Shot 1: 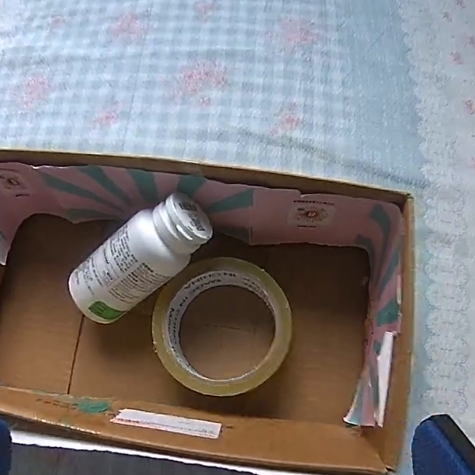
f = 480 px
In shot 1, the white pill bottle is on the left.
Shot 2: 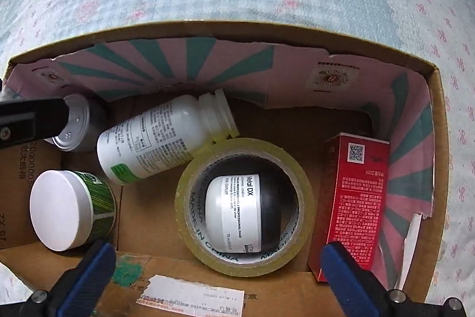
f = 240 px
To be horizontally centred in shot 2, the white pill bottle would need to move right.
